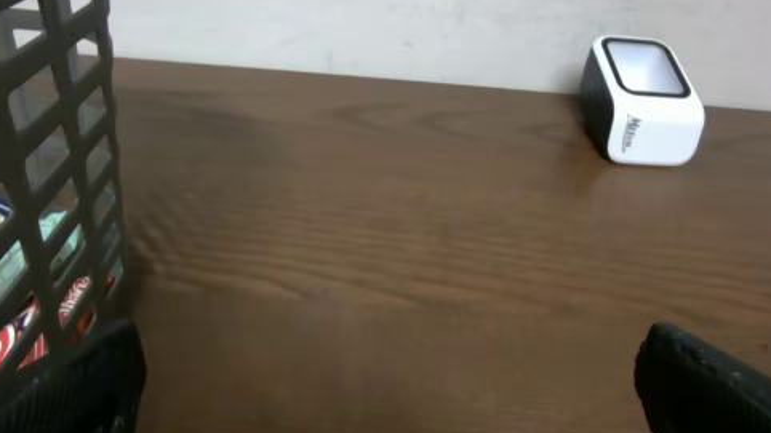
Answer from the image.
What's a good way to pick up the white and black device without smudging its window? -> Grip it by its sides
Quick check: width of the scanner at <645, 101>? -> It's about 11.5 centimeters across.
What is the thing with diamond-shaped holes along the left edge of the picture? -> A grey lattice-sided plastic basket
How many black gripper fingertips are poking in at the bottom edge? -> Two
